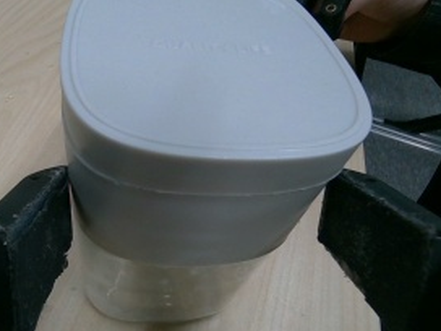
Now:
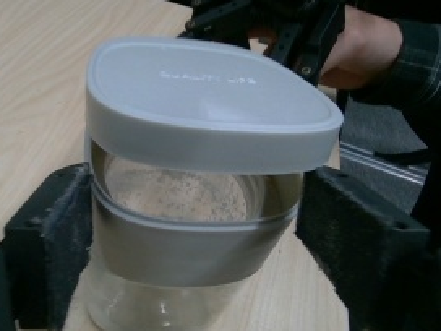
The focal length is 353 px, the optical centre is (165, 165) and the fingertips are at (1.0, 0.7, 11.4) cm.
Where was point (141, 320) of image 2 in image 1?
[146, 302]
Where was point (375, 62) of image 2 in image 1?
[405, 5]
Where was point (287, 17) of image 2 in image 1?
out of view
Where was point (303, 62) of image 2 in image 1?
out of view
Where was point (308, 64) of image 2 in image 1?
[334, 0]
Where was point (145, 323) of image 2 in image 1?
[150, 306]
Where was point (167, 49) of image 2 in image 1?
out of view
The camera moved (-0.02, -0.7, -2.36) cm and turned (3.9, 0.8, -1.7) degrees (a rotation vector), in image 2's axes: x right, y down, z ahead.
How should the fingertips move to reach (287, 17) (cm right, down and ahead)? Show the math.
Same point in image 1: out of view, so can't triangulate
Estimated depth ~ 23.0 cm
Right of the camera ~ 8.0 cm
Down from the camera ~ -9.8 cm
From the fingertips = (right, down, depth) - fingertips = (8.0, -9.8, 23.0) - (1.0, 0.7, 11.4) = (7.0, -10.5, 11.6) cm
Would the fingertips close on that exact spot? no
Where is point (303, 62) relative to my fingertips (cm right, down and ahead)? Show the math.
Same point in image 1: out of view, so can't triangulate
Estimated depth ~ 21.6 cm
Right of the camera = (x - centre x) * depth / focal length = (303 - 165) * 21.6 / 353 = 8.4 cm
Down from the camera = (y - centre y) * depth / focal length = (62 - 165) * 21.6 / 353 = -6.3 cm
From the fingertips = (right, down, depth) - fingertips = (8.4, -6.3, 21.6) - (1.0, 0.7, 11.4) = (7.4, -7.0, 10.2) cm
Would the fingertips close on that exact spot? no
